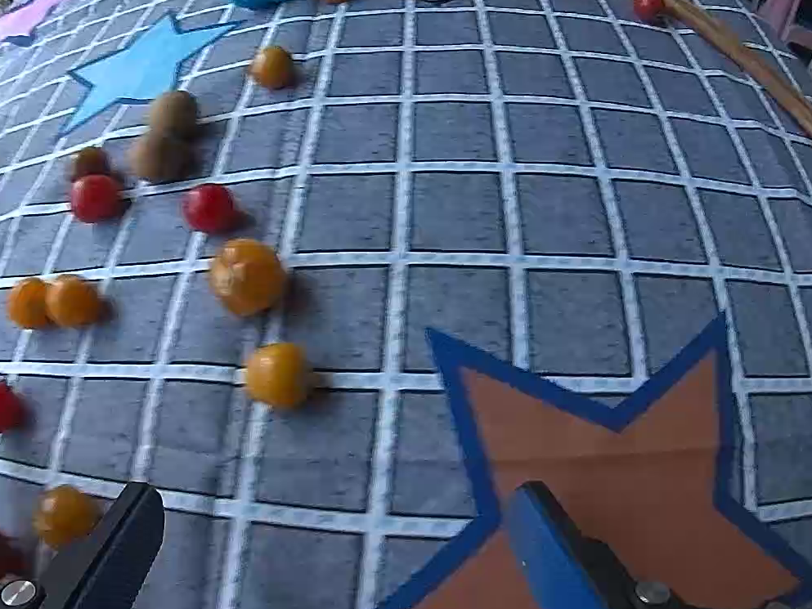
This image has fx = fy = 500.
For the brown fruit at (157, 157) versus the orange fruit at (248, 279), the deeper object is the brown fruit.
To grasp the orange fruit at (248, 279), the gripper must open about 0.9 inches.
